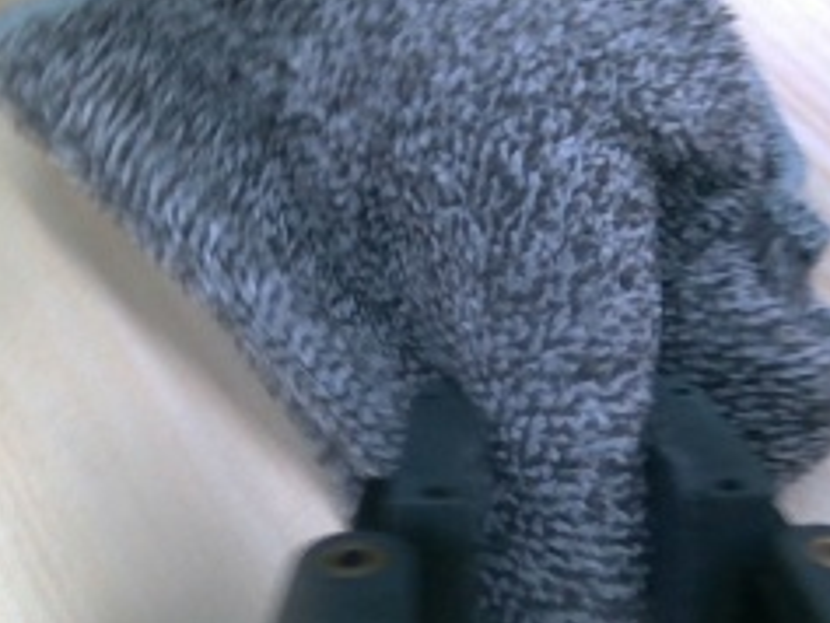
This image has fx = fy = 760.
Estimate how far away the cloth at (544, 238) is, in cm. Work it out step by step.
Real size ≈ 7.3 cm
Opposite edges: (282, 401), (768, 101)
Size in pixels = √((768 - 282)² + (401 - 101)²) = 571 px
Depth = focal length · real size / size in pixels = 760 · 7.3 / 571 = 9.7 cm
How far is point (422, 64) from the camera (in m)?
0.098
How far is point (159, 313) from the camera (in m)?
0.131
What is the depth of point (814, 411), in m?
0.095
